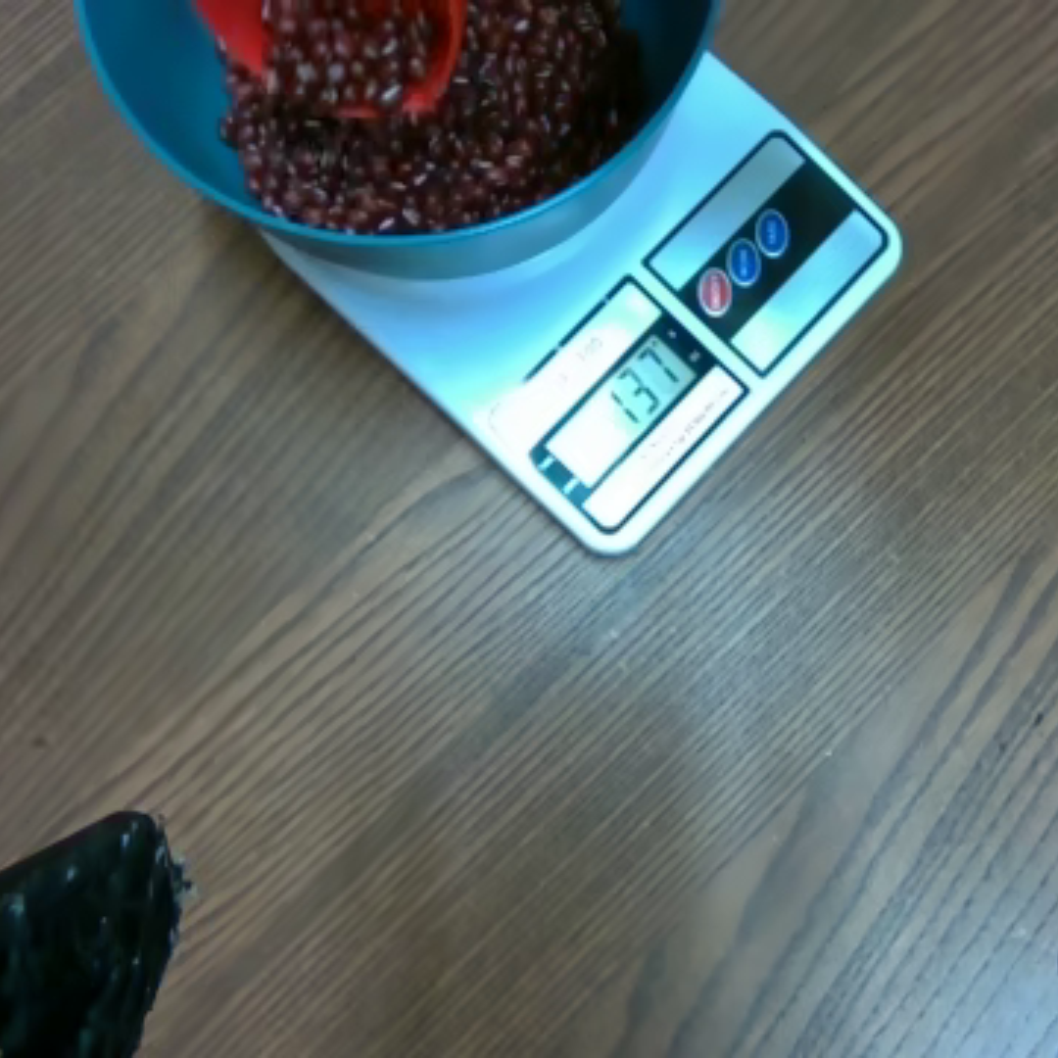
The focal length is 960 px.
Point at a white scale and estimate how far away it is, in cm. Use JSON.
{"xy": [609, 354], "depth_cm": 31.2}
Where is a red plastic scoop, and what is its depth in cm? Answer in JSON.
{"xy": [333, 48], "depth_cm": 26.1}
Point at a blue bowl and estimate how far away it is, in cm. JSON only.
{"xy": [177, 83], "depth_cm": 26.8}
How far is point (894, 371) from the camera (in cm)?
33.4
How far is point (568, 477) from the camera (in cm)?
30.8
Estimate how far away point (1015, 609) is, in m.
0.32
